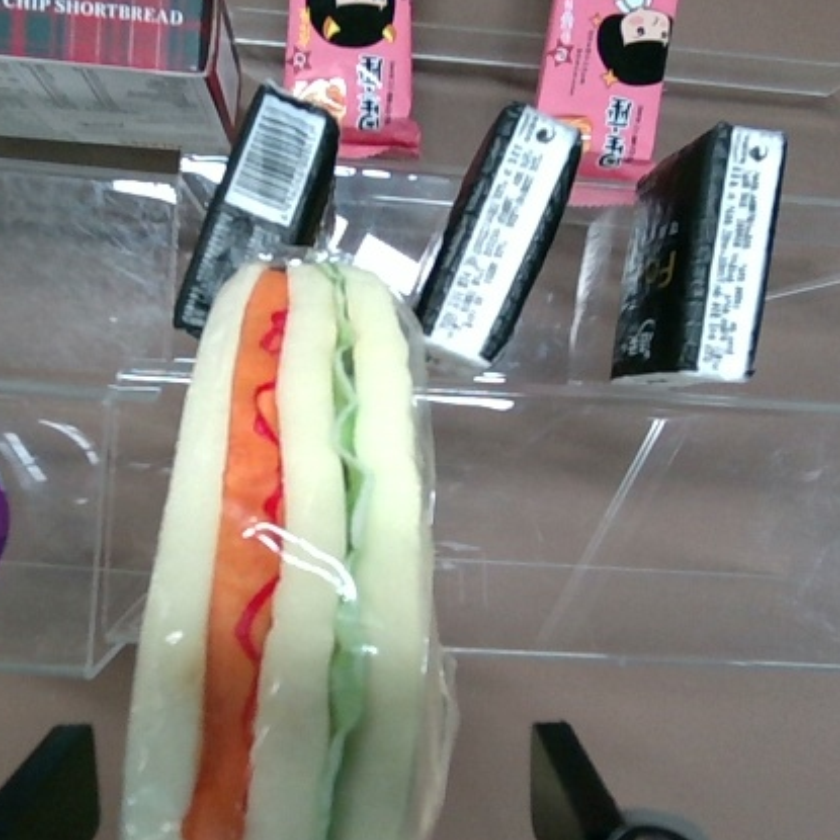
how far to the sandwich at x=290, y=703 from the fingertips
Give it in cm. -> 2.9
